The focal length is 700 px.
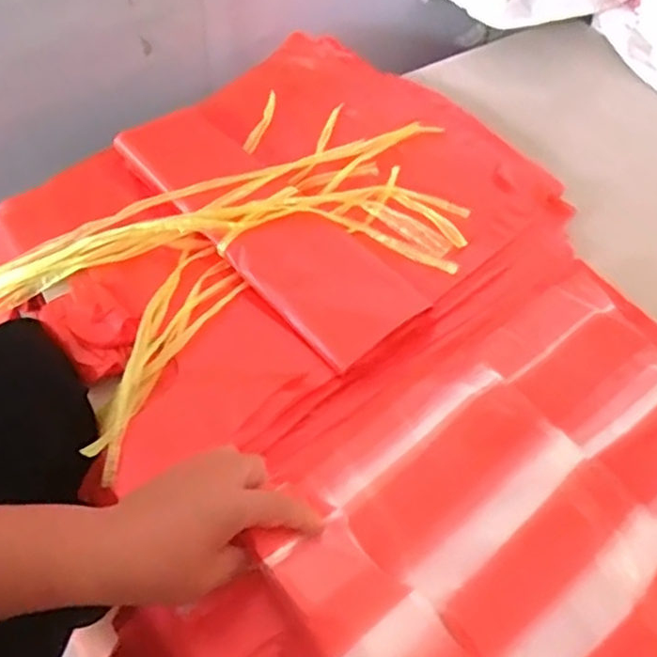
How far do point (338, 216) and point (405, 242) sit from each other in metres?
0.07

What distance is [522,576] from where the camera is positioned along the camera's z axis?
1.662 feet

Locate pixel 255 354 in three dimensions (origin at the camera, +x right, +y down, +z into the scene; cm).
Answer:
(-6.5, 2.2, 61.2)

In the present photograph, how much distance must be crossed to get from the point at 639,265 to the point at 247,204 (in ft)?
1.38

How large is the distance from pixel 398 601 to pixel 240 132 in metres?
0.49

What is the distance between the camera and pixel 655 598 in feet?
1.68

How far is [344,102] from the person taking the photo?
804 mm

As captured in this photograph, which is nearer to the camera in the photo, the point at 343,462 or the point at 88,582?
the point at 88,582

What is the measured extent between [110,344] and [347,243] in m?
0.24

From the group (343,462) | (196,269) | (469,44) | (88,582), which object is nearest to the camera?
(88,582)

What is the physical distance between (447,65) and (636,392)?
0.49 metres

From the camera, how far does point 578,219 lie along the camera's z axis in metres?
0.78

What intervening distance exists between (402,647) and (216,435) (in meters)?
0.20

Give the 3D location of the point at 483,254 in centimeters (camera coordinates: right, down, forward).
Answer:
(14.7, -7.3, 69.2)

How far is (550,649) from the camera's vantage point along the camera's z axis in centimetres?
49.5

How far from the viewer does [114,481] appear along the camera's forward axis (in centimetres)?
54.2

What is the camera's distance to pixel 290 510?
1.569 ft

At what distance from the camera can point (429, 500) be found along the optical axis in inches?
21.54

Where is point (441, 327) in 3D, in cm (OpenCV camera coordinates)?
(10.0, -0.2, 65.0)

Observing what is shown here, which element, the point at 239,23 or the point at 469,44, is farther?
the point at 469,44

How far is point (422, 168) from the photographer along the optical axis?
28.62 inches

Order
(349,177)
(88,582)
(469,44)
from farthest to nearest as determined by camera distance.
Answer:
1. (469,44)
2. (349,177)
3. (88,582)

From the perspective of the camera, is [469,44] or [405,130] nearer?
[405,130]
